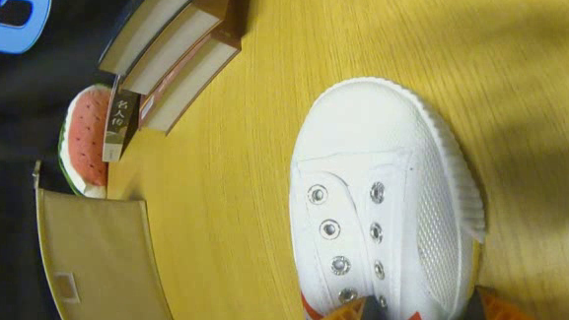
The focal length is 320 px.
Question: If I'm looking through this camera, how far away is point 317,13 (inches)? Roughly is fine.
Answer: 10 inches

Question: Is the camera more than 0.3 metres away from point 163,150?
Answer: yep

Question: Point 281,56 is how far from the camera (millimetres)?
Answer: 272 millimetres

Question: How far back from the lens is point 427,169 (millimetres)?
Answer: 121 millimetres

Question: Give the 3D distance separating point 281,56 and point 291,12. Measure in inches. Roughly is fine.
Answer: 2 inches

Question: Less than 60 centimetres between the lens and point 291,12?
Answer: yep

